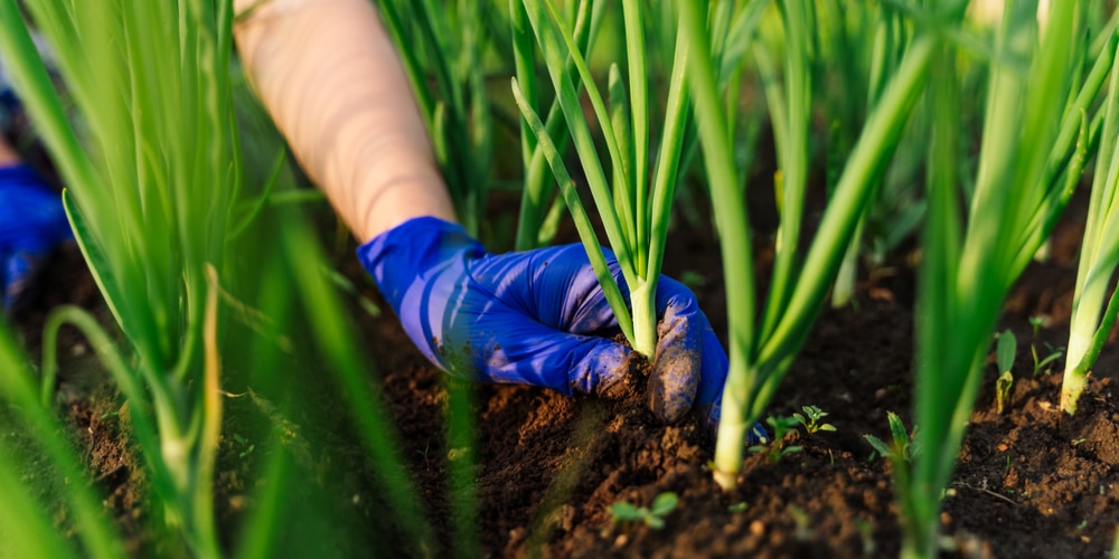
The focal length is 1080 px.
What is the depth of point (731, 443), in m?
0.38
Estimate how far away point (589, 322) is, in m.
0.49
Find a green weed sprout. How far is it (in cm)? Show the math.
Pixel: (1005, 368)
Opposite edges: (1000, 413), (1008, 330)
Size in the image = √((1008 - 1000)² + (413 - 330)²) = 83 px
Actual size ≈ 3.8 cm
Depth = focal length × actual size / size in the image = 1080 × 3.8 / 83 = 49.4 cm
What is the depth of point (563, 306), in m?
0.50
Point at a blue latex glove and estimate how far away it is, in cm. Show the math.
Pixel: (536, 318)
Opposite edges: (361, 261), (724, 378)
Size in the image = √((724 - 361)² + (378 - 261)²) = 381 px
Actual size ≈ 17.4 cm
Depth = focal length × actual size / size in the image = 1080 × 17.4 / 381 = 49.3 cm
